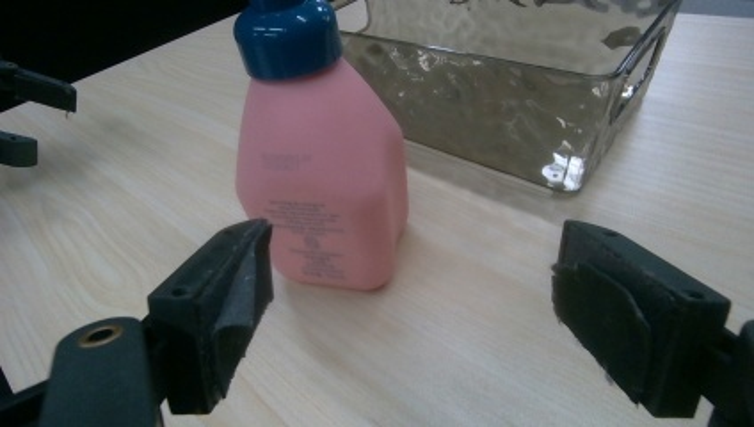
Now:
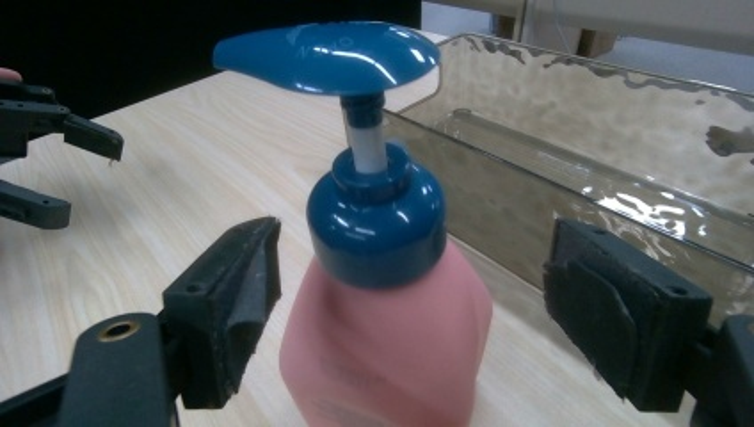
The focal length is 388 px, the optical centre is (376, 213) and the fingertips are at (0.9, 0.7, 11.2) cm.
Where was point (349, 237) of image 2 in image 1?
[266, 36]
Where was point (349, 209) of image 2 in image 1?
[265, 17]
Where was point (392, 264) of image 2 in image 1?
[299, 54]
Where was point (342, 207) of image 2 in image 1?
[261, 18]
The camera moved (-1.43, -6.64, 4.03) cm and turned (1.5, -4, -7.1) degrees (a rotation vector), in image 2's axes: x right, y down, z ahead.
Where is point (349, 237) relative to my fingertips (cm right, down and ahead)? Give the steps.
Same point in image 1: (266, 36)
Lens distortion: small
Without the rotation = (266, 36) rotated by (-1.5, 4, 7.1) degrees = (317, 40)
Parallax in y = 40 − 237 = -197 px
Pixels from centre = 40 − 213 = -173 px
Depth = (focal length × move down − pixels from centre × move ahead) ÷ parallax = (388 × (-6.64) − (-173) × 4.03) ÷ (-197) = (-2576.32 − (-697.19)) ÷ (-197) = -1879.13 ÷ (-197) = 9.5 cm
Right of the camera = (x − centre x) × depth ÷ focal length = (349 − 376) × 9.5 ÷ 388 = -0.7 cm
Down from the camera = (y − centre y) × depth ÷ focal length = (237 − 213) × 9.5 ÷ 388 = 0.6 cm
Offset = (right, down, depth) − fingertips = (-0.7, 0.6, 9.5) − (0.9, 0.7, 11.2) = (-1.6, -0.1, -1.7) cm
Would closing now pinch that exact spot? yes
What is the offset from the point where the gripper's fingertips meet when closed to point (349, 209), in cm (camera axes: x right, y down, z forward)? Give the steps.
Same point in image 1: (265, 17)
Lens distortion: small
Without the rotation = (265, 17) rotated by (-1.5, 4, 7.1) degrees = (319, 22)
Parallax in y = 22 − 209 = -187 px
Pixels from centre = 22 − 213 = -191 px
Depth = (focal length × move down − pixels from centre × move ahead) ÷ parallax = (388 × (-6.64) − (-191) × 4.03) ÷ (-187) = (-2576.32 − (-769.73)) ÷ (-187) = -1806.59 ÷ (-187) = 9.7 cm
Right of the camera = (x − centre x) × depth ÷ focal length = (349 − 376) × 9.7 ÷ 388 = -0.7 cm
Down from the camera = (y − centre y) × depth ÷ focal length = (209 − 213) × 9.7 ÷ 388 = -0.1 cm
Offset = (right, down, depth) − fingertips = (-0.7, -0.1, 9.7) − (0.9, 0.7, 11.2) = (-1.6, -0.8, -1.5) cm
Would closing now pinch that exact spot? maybe
